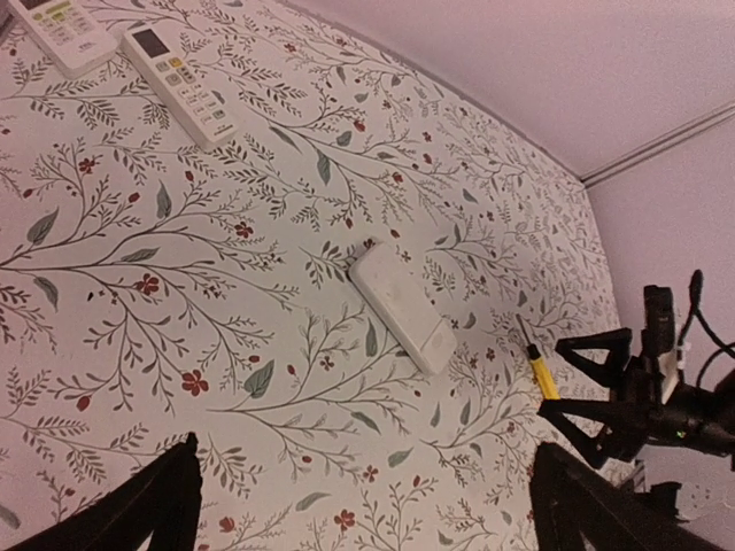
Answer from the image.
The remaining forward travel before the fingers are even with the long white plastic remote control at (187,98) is 0.255 meters.
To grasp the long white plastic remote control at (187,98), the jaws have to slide left.
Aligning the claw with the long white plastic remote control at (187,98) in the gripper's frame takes 0.149 meters to the left and 0.096 meters up.
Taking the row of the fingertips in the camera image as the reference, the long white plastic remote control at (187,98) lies above it.
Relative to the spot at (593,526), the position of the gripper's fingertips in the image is higher.
